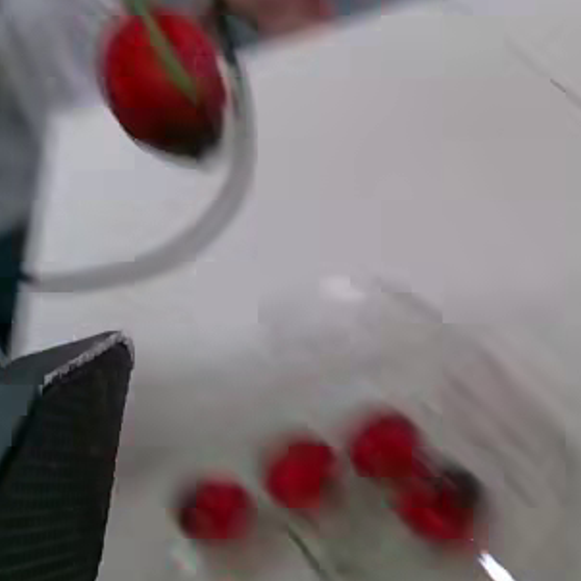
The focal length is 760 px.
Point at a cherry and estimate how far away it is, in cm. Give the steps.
Position in the image: (218, 508)
Endpoints: (179, 509), (252, 509)
Size in pixels = 252 − 179 = 73 px
Physical size ≈ 3.0 cm
Depth = focal length × physical size ÷ size in pixels = 760 × 3.0 ÷ 73 = 31.2 cm
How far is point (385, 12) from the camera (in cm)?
71.2
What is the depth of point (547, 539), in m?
0.270
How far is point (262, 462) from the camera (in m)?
0.327
